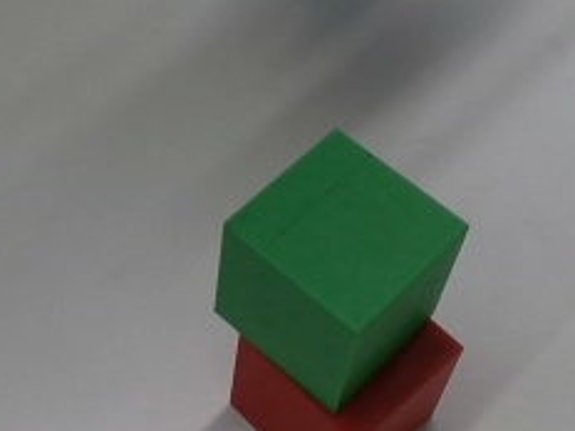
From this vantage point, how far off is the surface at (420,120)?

44.1 centimetres

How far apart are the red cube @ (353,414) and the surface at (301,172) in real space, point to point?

7.1 centimetres

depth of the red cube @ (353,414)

30.8 centimetres

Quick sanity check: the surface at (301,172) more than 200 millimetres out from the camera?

yes

